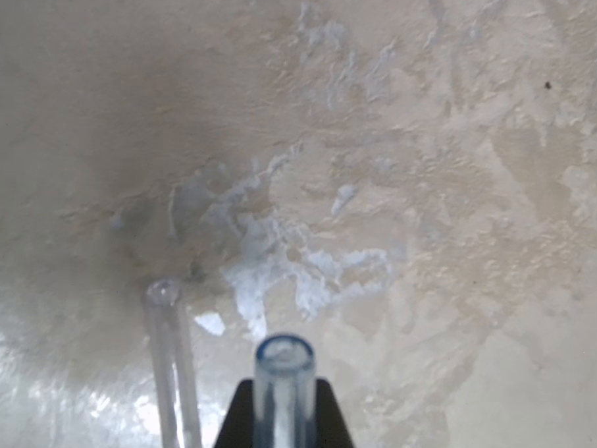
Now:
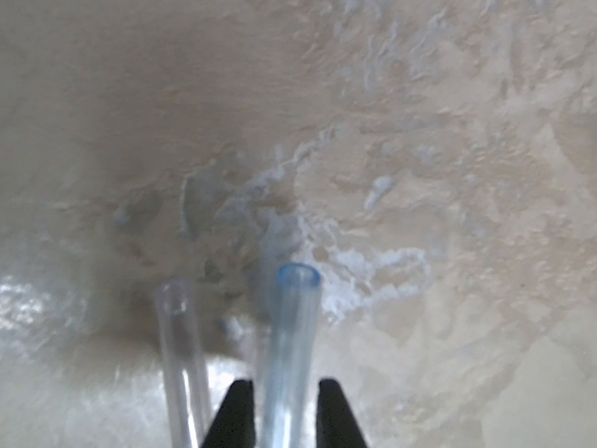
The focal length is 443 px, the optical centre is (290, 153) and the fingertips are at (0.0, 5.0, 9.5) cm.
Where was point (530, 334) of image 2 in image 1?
[485, 327]
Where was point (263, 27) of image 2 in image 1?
[240, 57]
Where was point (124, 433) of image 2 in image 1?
[116, 427]
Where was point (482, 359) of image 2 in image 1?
[442, 352]
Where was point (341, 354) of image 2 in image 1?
[316, 348]
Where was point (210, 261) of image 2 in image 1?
[196, 262]
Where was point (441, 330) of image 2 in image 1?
[405, 325]
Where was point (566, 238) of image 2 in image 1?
[510, 239]
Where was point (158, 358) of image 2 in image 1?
[149, 353]
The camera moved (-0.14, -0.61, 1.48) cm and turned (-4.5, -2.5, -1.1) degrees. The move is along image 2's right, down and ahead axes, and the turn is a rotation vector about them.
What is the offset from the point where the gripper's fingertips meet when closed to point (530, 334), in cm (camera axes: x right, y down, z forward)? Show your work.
In image 1: (485, 327)
Lens distortion: small
Without the rotation = (485, 327) rotated by (4.5, 2.5, 1.1) degrees = (500, 295)
Parallax in y = 295 - 334 = -39 px
Pixels from centre = 295 - 153 = 142 px
Depth = (focal length * move down - pixels from centre * move ahead) / parallax = (443 * (-0.61) - 142 * 1.48) / (-39) = (-270.23 - 210.16) / (-39) = -480.39 / (-39) = 12.3 cm
Right of the camera: about 6.7 cm
Down from the camera: about 4.7 cm
Offset = (right, down, depth) - fingertips = (6.7, 4.7, 12.3) - (0.0, 5.0, 9.5) = (6.7, -0.3, 2.8) cm
Between the fingers? no
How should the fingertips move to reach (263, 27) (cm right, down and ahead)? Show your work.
In image 1: (240, 57)
Lens distortion: small
Without the rotation = (240, 57) rotated by (4.5, 2.5, 1.1) degrees = (261, 20)
Parallax in y = 20 - 27 = -7 px, too small to triangulate
Depth: about 9.0 cm
Right of the camera: about -0.5 cm
Down from the camera: about -2.4 cm
Offset = (right, down, depth) - fingertips = (-0.5, -2.4, 9.0) - (0.0, 5.0, 9.5) = (-0.5, -7.4, -0.5) cm
Between the fingers? no
